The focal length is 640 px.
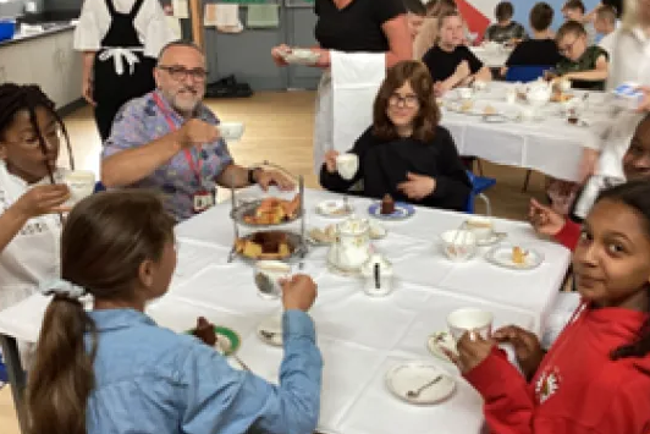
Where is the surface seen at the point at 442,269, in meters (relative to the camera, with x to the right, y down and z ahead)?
(0.33, 0.15, 1.82)

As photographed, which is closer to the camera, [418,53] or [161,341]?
[161,341]

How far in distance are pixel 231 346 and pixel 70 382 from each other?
1.43 feet

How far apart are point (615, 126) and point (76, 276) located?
256 cm

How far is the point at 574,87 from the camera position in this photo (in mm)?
4790

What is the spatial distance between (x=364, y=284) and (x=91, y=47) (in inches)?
127

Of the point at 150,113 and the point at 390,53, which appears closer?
the point at 150,113

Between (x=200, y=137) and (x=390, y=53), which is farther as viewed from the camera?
(x=390, y=53)

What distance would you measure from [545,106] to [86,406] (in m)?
3.35

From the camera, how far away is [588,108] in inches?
150

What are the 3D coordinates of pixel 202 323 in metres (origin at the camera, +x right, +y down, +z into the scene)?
(-0.27, 0.24, 1.42)

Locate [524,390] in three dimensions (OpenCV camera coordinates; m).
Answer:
(0.38, 0.33, 1.22)

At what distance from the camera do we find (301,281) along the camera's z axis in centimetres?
144

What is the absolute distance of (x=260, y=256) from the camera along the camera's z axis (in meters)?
1.86

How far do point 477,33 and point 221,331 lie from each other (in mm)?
7239

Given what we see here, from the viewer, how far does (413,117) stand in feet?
8.39

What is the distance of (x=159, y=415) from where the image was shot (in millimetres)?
1092

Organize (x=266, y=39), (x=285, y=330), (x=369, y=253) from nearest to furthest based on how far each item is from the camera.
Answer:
(x=285, y=330) < (x=369, y=253) < (x=266, y=39)

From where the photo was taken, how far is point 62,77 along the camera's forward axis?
279 inches

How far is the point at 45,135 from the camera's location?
6.28 feet

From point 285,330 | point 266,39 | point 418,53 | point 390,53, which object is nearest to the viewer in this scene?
point 285,330

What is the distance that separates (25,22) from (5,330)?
6.94m

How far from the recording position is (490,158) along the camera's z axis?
350cm
